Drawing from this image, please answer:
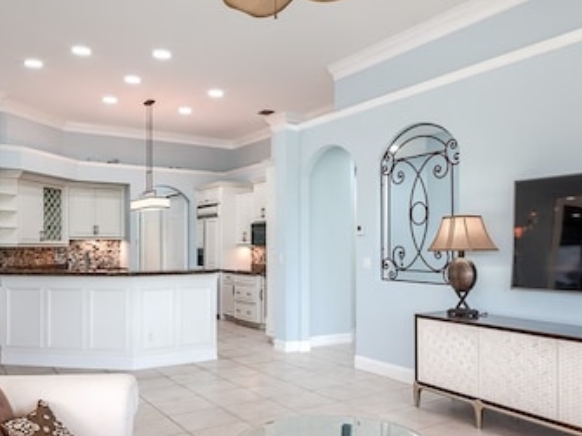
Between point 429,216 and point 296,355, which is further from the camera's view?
point 296,355

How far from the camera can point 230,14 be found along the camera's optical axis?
16.4 feet

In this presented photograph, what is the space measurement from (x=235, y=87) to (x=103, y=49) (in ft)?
6.07

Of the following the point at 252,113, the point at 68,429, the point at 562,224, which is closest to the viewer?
the point at 68,429

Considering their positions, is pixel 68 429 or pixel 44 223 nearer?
pixel 68 429

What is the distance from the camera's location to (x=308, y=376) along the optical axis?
543cm

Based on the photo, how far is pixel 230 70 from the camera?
258 inches

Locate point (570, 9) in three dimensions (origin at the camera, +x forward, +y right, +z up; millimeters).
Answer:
(4022, 2064, 1524)

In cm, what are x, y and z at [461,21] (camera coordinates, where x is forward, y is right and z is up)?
(483, 150, 171)

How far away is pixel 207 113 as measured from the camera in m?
8.64

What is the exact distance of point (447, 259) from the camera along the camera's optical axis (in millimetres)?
4803

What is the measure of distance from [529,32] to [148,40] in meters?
3.57

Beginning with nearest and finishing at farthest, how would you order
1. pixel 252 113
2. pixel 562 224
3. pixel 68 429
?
pixel 68 429 → pixel 562 224 → pixel 252 113

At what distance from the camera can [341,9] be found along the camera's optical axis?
15.9ft

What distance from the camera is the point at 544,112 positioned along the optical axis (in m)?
4.02

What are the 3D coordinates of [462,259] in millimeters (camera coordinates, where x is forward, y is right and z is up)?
(4274, 1375, -339)

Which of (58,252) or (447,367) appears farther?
(58,252)

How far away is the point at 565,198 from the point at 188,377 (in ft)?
12.5

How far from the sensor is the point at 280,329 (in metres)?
6.79

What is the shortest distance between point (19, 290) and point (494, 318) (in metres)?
4.98

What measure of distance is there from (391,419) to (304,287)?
293cm

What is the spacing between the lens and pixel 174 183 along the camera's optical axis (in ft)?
33.3

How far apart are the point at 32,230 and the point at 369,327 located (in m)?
6.00
